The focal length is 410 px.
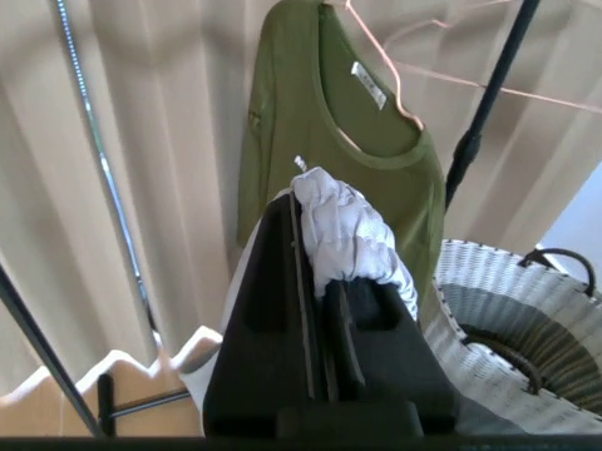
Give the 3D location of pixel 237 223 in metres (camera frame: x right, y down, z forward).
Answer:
(-0.147, -0.005, 0.927)

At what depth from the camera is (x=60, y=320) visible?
37.42 inches

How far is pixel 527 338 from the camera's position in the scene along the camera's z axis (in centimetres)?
111.6

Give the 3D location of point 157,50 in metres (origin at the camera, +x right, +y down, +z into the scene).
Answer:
(-0.230, -0.279, 0.635)

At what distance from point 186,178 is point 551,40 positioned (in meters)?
0.819

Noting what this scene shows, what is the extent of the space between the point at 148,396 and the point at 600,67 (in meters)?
1.425

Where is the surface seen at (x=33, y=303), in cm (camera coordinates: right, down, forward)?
(-59.5, 17.4, 86.4)

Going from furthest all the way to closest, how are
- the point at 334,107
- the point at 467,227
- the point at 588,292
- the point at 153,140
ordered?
the point at 467,227
the point at 588,292
the point at 153,140
the point at 334,107

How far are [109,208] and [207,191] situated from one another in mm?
191

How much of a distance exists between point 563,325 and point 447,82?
0.650 m

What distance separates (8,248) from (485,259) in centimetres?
106.2

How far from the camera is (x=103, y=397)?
1104 mm

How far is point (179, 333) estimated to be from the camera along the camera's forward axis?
1.167m

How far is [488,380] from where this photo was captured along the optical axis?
2.765 feet

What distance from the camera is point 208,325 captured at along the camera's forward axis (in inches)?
48.44

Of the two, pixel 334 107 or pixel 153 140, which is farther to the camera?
pixel 153 140

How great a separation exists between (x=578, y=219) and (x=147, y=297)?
1.354 m

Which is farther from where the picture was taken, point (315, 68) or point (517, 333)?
point (517, 333)

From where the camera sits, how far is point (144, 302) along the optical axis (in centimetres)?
98.2

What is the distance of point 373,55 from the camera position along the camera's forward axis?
77.6 cm

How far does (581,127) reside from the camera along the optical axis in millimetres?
1123

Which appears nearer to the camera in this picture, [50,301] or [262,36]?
[262,36]

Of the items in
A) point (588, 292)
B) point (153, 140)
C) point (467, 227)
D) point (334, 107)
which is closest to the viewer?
point (334, 107)
